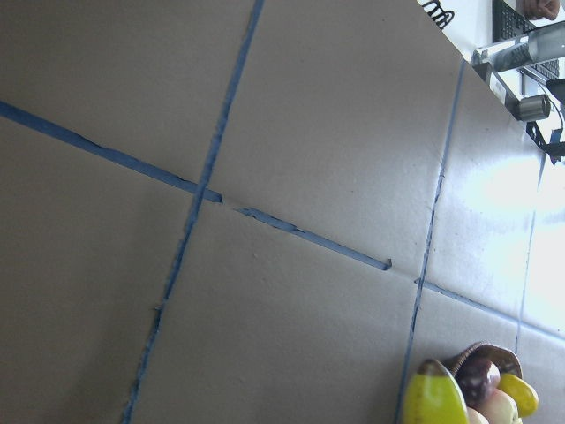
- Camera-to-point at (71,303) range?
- 31.0 centimetres
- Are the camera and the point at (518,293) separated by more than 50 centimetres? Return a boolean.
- true
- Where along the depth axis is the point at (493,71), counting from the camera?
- 86.9 centimetres
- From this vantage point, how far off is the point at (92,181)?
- 32.0 centimetres
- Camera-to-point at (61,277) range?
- 30.6 centimetres
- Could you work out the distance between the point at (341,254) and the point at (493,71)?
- 63.1 centimetres
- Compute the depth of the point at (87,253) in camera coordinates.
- 31.8 centimetres
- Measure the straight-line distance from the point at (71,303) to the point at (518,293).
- 86.3 centimetres
